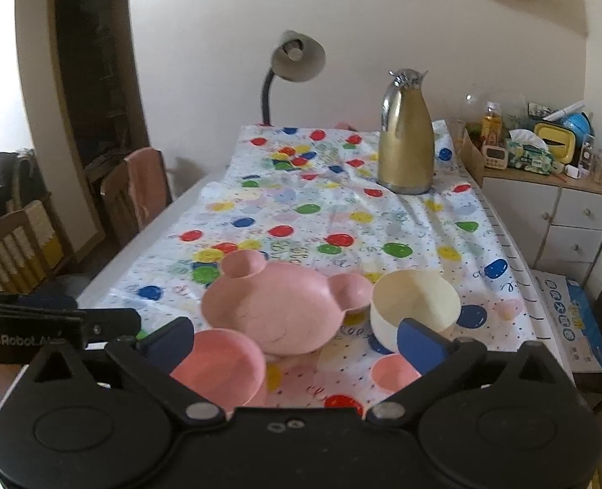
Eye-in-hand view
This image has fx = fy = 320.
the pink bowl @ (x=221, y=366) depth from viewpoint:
35 cm
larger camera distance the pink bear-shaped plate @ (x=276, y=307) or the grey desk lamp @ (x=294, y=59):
The grey desk lamp
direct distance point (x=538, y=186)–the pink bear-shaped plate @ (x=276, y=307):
86 cm
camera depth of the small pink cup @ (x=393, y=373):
33 cm
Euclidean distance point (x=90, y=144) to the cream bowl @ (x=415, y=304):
347 cm
